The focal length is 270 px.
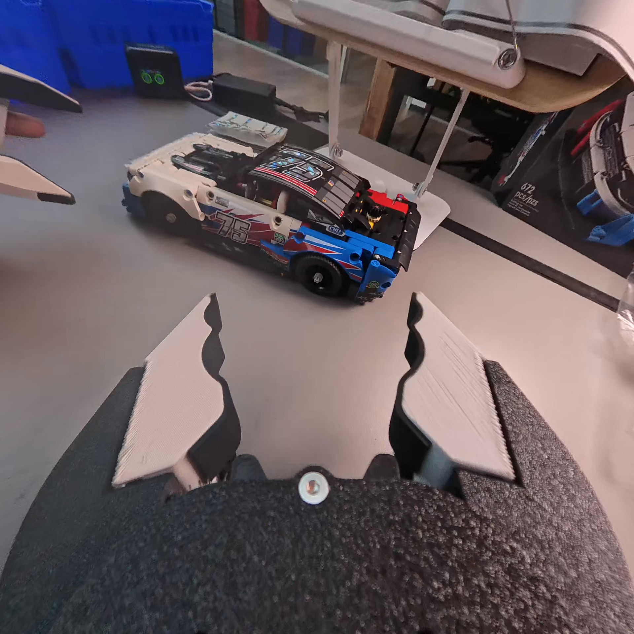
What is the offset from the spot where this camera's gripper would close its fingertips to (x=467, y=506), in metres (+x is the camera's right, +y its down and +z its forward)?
(0.028, 0.050, -0.103)

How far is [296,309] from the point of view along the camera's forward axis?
23.3cm

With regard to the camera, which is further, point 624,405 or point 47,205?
point 47,205

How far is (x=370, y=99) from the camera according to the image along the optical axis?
2.15m

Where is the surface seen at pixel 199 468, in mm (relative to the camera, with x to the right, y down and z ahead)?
(-28, 36, 64)

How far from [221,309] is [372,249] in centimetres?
13.4

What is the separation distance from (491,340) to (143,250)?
0.33 m

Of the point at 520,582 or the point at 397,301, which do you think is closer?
the point at 520,582

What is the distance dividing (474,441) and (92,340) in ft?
0.76

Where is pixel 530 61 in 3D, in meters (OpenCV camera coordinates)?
(0.159, -0.190, 0.198)

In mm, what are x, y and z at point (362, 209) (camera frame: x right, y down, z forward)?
(40, -97, 238)

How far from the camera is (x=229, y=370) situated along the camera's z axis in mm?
191

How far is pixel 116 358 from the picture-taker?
0.598ft

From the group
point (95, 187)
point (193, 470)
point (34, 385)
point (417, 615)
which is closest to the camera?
point (417, 615)

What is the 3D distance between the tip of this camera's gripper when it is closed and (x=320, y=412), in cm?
8.6

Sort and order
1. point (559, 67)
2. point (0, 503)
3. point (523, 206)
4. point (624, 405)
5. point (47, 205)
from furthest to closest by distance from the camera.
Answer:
point (523, 206) > point (47, 205) > point (624, 405) > point (559, 67) > point (0, 503)

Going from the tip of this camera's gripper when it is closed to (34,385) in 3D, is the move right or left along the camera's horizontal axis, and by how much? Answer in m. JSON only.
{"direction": "left", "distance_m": 0.174}

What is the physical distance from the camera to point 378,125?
2244 mm

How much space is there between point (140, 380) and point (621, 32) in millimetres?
320

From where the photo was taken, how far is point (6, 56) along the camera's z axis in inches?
13.04

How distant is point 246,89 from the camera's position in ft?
1.55

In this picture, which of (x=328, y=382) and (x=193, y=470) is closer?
(x=193, y=470)

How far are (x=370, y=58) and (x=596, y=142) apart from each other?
5.37m

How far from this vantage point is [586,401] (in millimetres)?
225

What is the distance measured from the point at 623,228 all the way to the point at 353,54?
192.00 inches

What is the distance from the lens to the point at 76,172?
29.5cm

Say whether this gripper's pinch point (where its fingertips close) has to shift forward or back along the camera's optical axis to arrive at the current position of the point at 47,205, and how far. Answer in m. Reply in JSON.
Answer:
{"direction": "forward", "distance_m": 0.105}
